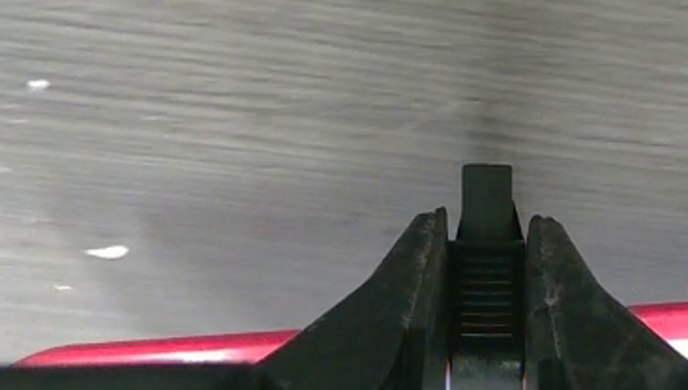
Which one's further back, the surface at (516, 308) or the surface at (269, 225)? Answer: The surface at (269, 225).
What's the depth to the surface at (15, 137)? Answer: Approx. 18.0 centimetres.
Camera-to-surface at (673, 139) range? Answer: Approx. 15.4 centimetres.
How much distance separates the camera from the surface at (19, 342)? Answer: Approx. 27.1 centimetres.
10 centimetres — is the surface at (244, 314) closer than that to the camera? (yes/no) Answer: No.
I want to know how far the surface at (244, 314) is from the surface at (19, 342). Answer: Approx. 7.7 centimetres.
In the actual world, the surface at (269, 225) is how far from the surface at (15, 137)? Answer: Approx. 5.6 centimetres.
